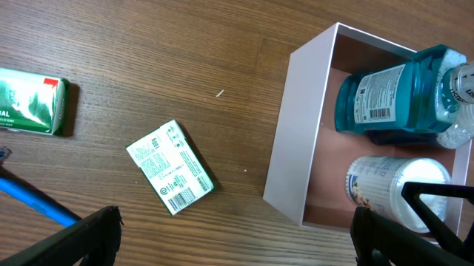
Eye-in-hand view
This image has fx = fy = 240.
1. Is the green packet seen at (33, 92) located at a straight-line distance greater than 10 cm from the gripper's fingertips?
Yes.
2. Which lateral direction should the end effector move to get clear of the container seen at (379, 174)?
left
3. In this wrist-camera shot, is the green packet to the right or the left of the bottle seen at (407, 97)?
left
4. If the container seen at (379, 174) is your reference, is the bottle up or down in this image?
up
